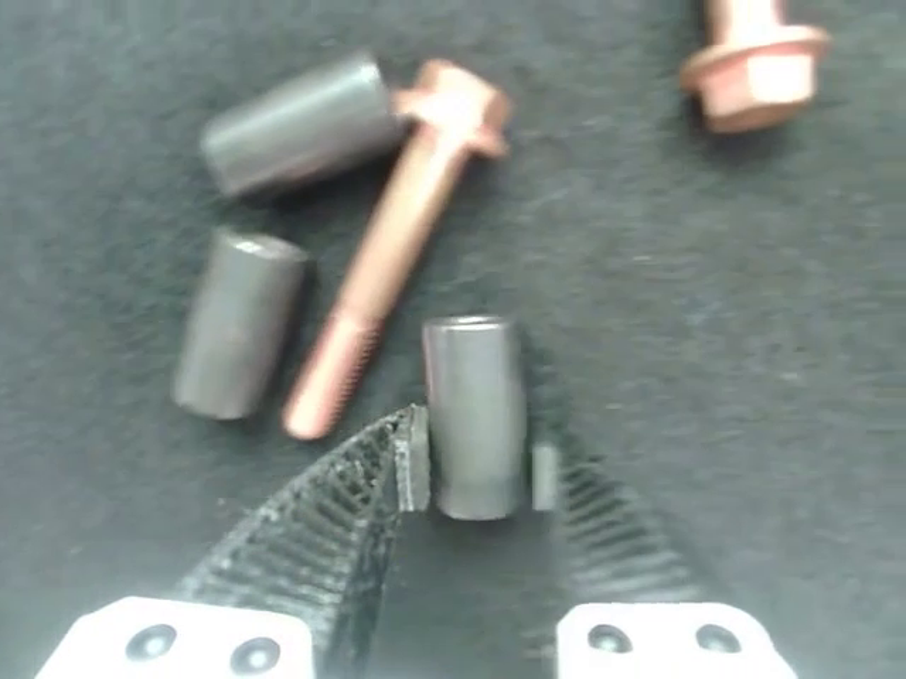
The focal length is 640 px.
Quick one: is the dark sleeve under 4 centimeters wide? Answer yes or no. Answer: Yes
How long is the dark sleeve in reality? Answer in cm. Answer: The object referred to as the dark sleeve is roughly 3.8 centimeters long.
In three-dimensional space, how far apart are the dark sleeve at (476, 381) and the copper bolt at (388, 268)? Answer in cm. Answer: The distance separating the dark sleeve and the copper bolt is roughly 3.0 centimeters.
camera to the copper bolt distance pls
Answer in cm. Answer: The photo places the copper bolt at a depth of 12.7 centimeters.
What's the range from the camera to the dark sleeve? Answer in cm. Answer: The range from the camera to the dark sleeve is 11.5 centimeters.
